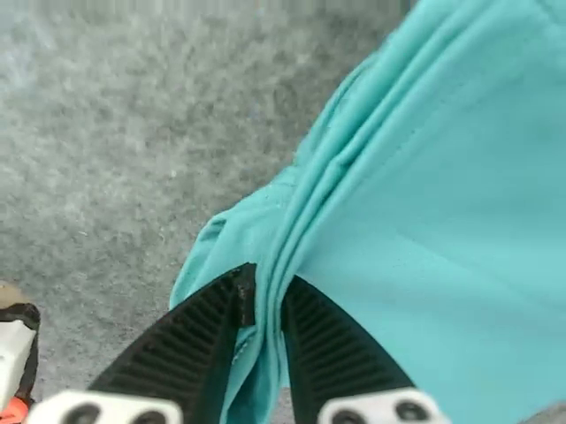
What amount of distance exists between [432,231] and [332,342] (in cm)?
6.0

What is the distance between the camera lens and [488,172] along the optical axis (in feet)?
0.413

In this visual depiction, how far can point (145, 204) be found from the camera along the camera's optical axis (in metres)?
0.145

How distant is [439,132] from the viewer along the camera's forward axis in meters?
0.119

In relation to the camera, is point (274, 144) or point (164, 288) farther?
point (164, 288)

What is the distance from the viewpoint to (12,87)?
0.402 ft

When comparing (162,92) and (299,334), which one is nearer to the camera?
(299,334)

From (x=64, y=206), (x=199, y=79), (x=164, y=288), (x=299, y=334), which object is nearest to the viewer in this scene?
(x=299, y=334)

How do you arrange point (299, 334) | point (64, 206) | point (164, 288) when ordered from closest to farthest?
point (299, 334)
point (64, 206)
point (164, 288)

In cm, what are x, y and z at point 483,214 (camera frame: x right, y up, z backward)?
(6.3, -0.1, -13.2)

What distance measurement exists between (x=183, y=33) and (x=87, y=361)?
0.157 meters

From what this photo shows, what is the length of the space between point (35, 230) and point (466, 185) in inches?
6.08

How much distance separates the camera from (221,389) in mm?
98

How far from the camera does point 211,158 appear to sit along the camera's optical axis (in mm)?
136

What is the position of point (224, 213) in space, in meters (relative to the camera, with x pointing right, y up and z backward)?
(-0.024, 0.000, -0.144)

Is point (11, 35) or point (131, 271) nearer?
point (11, 35)

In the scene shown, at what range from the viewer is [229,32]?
0.379 feet

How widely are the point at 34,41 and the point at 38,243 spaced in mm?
76

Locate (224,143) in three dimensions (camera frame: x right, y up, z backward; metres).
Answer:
(-0.022, 0.023, -0.133)

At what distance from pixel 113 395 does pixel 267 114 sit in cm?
8.8

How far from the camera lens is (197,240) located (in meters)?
0.149

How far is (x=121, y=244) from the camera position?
6.09 inches

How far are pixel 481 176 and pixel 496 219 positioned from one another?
1.7cm
